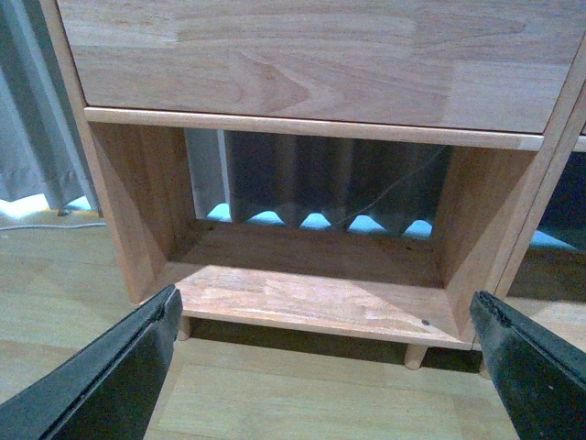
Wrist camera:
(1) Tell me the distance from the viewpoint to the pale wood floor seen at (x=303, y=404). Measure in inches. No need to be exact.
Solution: 25in
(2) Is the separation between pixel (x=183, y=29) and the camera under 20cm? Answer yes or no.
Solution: no
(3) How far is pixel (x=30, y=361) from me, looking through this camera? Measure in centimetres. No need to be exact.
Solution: 69cm
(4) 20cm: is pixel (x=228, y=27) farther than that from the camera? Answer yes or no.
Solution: yes
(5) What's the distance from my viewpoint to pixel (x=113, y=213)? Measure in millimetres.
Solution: 533mm
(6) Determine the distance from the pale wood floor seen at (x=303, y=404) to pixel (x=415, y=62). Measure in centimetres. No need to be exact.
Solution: 56cm
